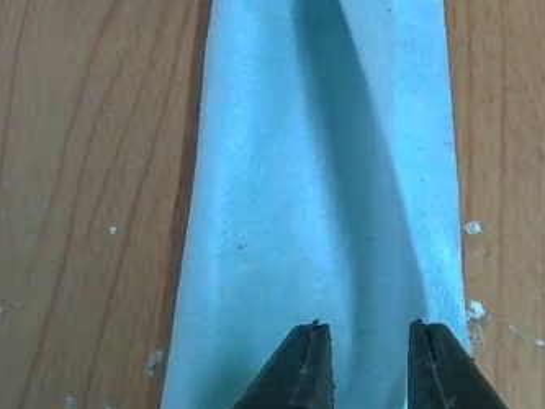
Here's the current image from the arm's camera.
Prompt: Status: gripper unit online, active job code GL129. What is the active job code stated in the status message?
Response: GL129

Prompt: Quick one: depth of the point at (475, 180) in m?
Response: 0.132 metres

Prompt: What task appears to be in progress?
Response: The gripper appears to be handling or folding a piece of soft sheet material.

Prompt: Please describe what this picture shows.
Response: The picture shows two dark gripper fingers over a light blue, folded strip of cloth-like material lying on a wood-grain surface with small pale specks scattered around it.

Prompt: Please tell me the depth of the cloth at pixel (316, 162) as seen from the camera. I need it in m.
Response: 0.133 metres

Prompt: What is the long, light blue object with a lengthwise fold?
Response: It appears to be a folded piece of cloth or similar soft sheet material.

